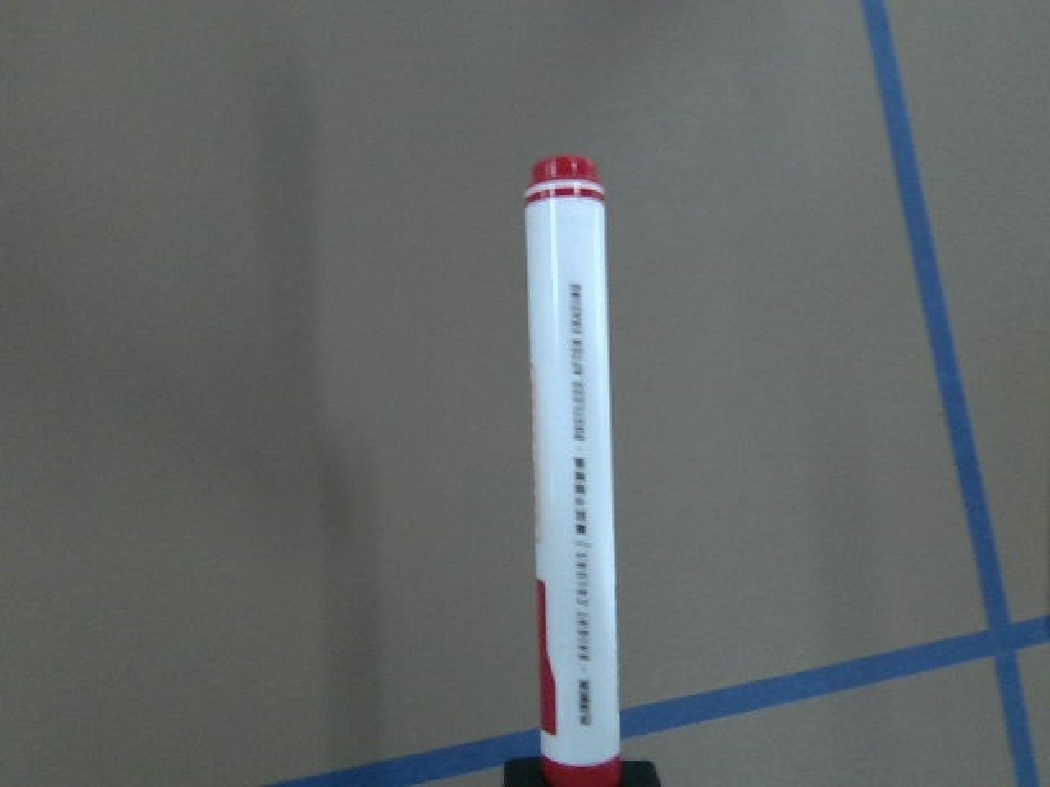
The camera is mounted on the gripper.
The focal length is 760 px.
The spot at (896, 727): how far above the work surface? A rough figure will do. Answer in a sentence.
Measured up from the work surface, the spot at (896, 727) is at 0 in.
